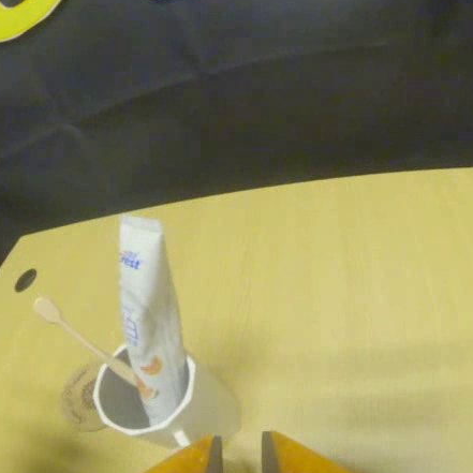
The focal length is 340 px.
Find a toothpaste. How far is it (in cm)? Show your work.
Location: (151, 326)
Opposite edges: (122, 322), (178, 313)
Apparent span = sqrt((178 - 122)^2 + (322 - 313)^2) = 57 px
Actual span: about 3.3 cm
Distance from the camera = focal length * actual span / apparent span = 340 * 3.3 / 57 = 19.7 cm
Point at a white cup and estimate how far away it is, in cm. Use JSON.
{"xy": [204, 415], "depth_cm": 21.6}
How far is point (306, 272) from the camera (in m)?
0.370
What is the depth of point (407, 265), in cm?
33.0
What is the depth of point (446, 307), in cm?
28.0
